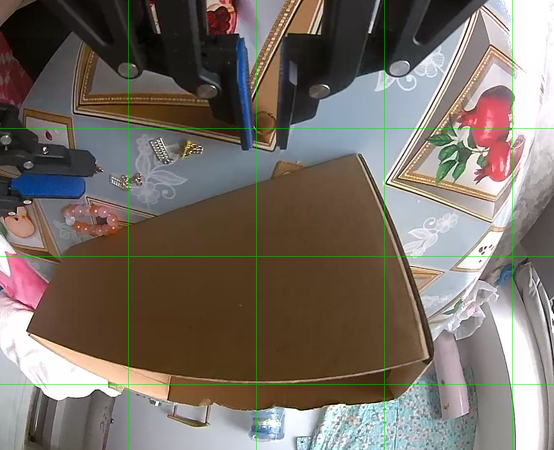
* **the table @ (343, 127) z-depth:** 12.6 centimeters.
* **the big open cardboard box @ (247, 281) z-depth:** 9.9 centimeters.
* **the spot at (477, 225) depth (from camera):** 17.8 centimeters.
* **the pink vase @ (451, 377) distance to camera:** 119.7 centimeters.
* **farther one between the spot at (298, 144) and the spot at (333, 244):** The spot at (298, 144).
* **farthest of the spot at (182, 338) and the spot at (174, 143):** The spot at (174, 143).
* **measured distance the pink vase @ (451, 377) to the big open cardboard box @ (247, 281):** 191.4 centimeters.
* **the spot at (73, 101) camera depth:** 10.8 centimeters.
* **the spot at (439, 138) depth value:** 12.6 centimeters.
